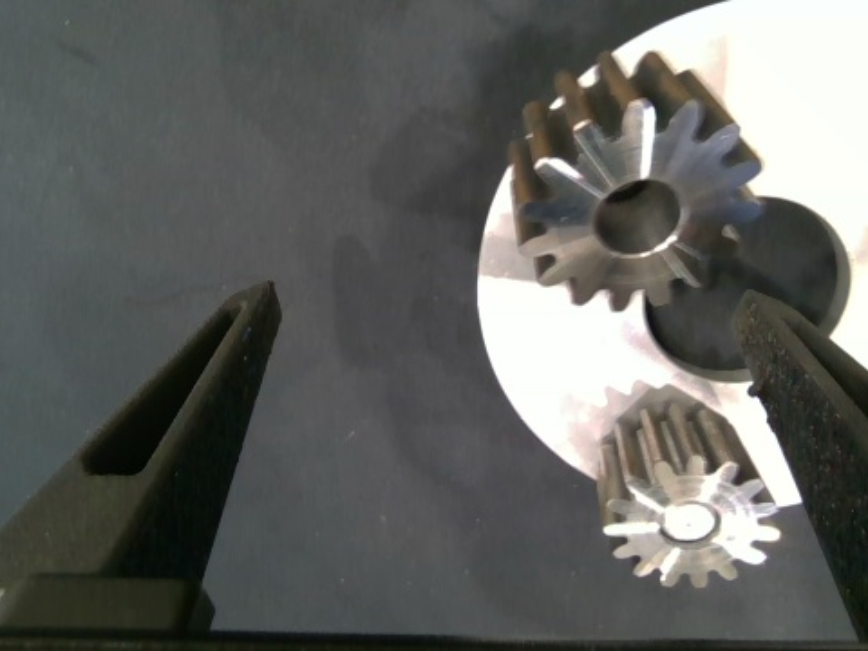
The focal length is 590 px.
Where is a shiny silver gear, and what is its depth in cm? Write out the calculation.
Pixel: (668, 160)
Edge pixels: (549, 256), (726, 154)
Size in pixels = sqrt((726 - 549)^2 + (256 - 154)^2) = 204 px
Real size: about 3.3 cm
Depth = focal length * real size / size in pixels = 590 * 3.3 / 204 = 9.5 cm
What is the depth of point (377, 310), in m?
0.172
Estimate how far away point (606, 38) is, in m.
0.138
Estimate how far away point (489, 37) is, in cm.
14.1
